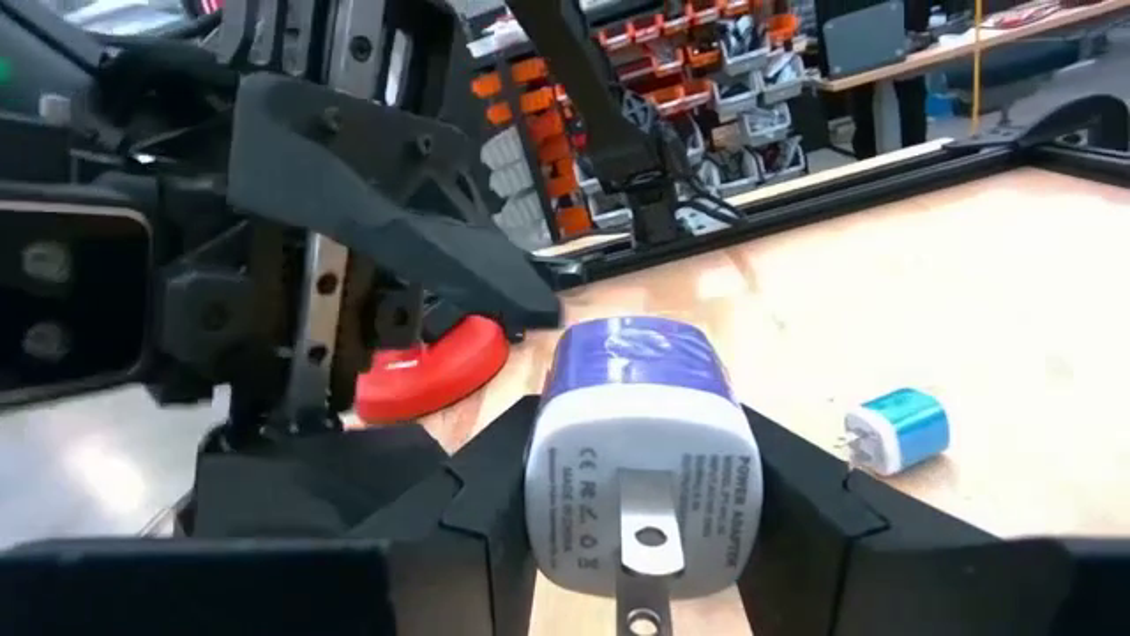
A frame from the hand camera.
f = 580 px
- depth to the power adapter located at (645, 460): 71 millimetres
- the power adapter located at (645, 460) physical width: 29 millimetres
